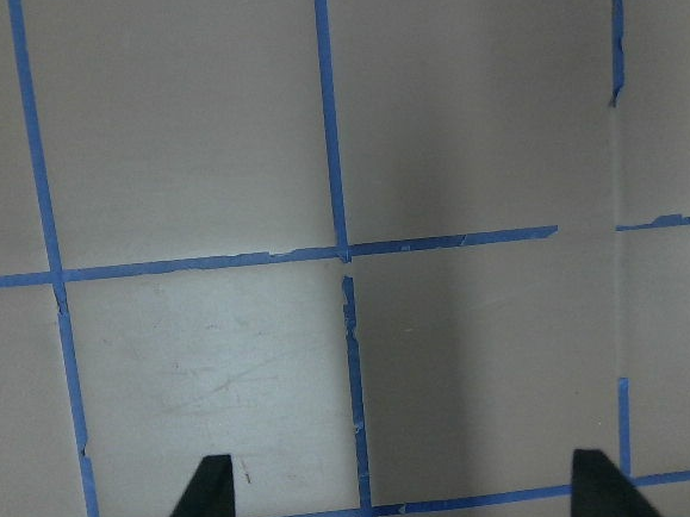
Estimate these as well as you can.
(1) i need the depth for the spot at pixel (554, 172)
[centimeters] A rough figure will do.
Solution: about 47 centimeters
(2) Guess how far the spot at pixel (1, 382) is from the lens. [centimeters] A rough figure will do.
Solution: about 47 centimeters
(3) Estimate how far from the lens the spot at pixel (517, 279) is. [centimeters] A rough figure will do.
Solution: about 48 centimeters
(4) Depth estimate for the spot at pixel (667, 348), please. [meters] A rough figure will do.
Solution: about 0.49 meters
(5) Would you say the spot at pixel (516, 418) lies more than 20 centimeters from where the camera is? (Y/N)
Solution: Y
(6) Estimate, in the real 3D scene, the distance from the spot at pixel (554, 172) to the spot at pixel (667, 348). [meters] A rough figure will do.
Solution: about 0.19 meters
